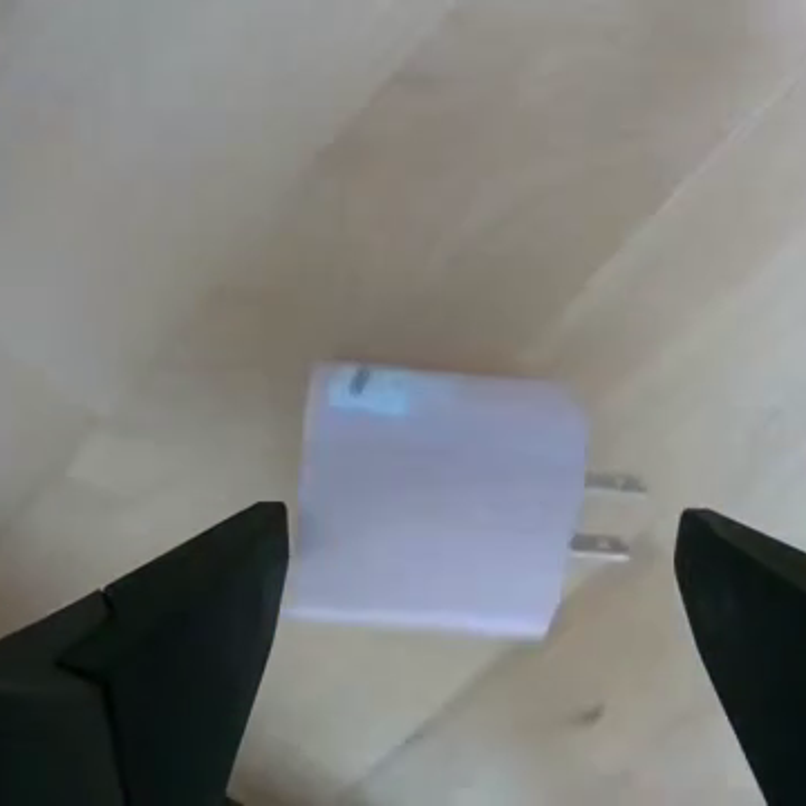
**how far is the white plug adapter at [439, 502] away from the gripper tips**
13 mm

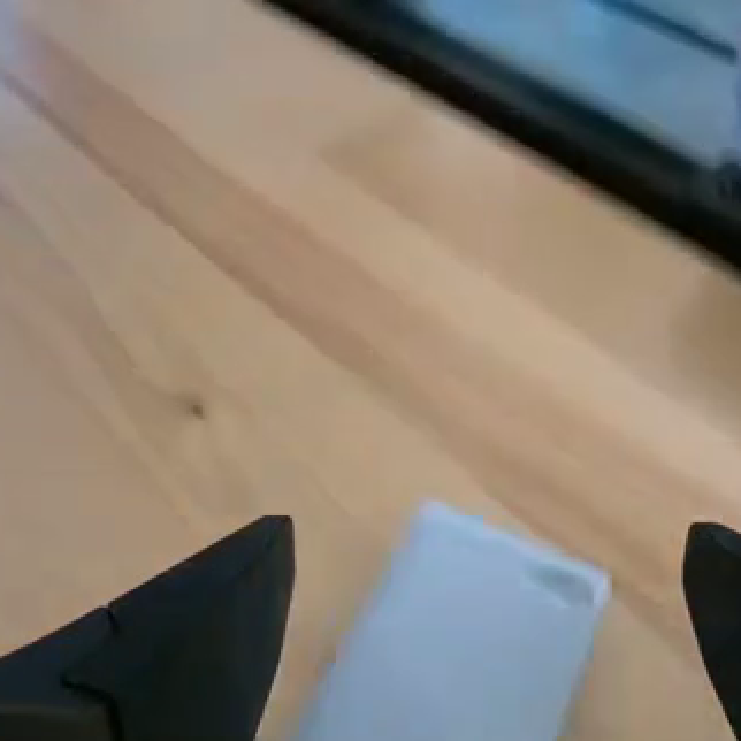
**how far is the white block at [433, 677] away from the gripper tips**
21 mm

